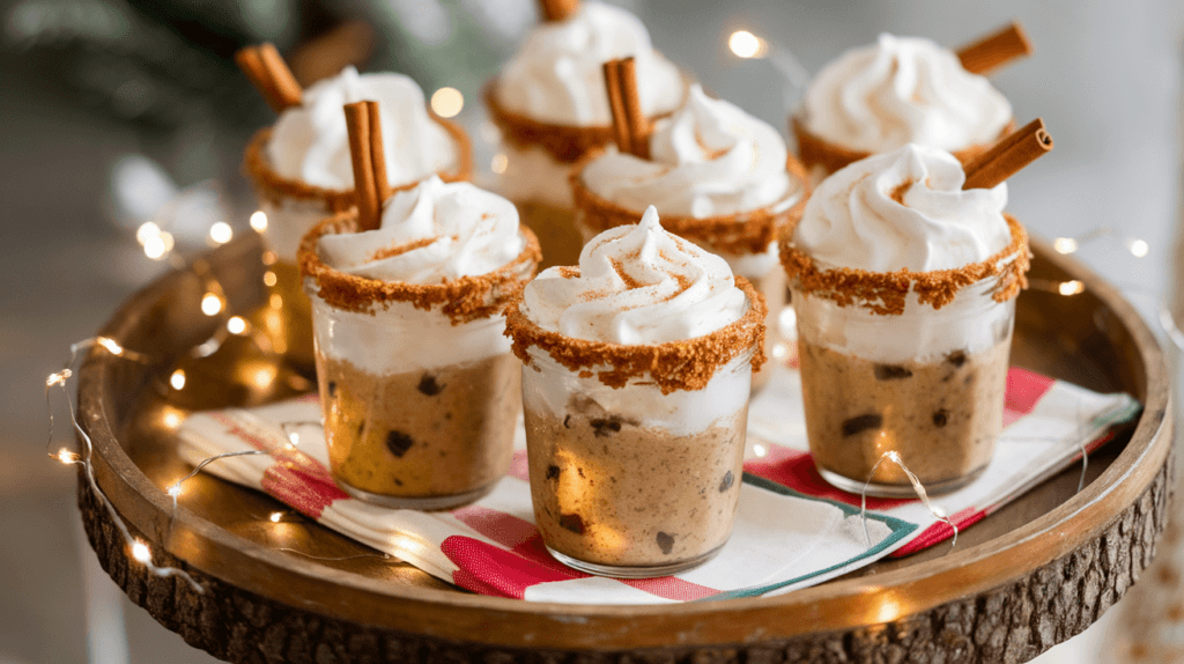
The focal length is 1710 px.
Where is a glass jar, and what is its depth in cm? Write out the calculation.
Pixel: (414, 381)
Edge pixels: (353, 213), (445, 507)
Size in pixels = sqrt((445 - 353)^2 + (507 - 213)^2) = 308 px
Physical size ≈ 9.5 cm
Distance = focal length * physical size / size in pixels = 1710 * 9.5 / 308 = 52.7 cm
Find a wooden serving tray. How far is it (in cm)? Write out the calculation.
Pixel: (435, 619)
Edge pixels: (87, 511), (1155, 537)
Size in pixels = sqrt((1155 - 87)^2 + (537 - 511)^2) = 1068 px
Physical size ≈ 31.0 cm
Distance = focal length * physical size / size in pixels = 1710 * 31.0 / 1068 = 49.6 cm
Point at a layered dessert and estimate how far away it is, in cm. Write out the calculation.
Pixel: (638, 399)
Edge pixels: (628, 576), (649, 211)
Size in pixels = sqrt((649 - 628)^2 + (576 - 211)^2) = 366 px
Physical size ≈ 10.4 cm
Distance = focal length * physical size / size in pixels = 1710 * 10.4 / 366 = 48.6 cm
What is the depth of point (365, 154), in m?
0.539
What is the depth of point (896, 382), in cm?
52.5
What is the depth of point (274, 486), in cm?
55.4
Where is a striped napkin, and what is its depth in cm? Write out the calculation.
Pixel: (760, 538)
Edge pixels: (192, 459), (1137, 410)
Size in pixels = sqrt((1137 - 192)^2 + (459 - 410)^2) = 946 px
Physical size ≈ 29.8 cm
Distance = focal length * physical size / size in pixels = 1710 * 29.8 / 946 = 53.9 cm
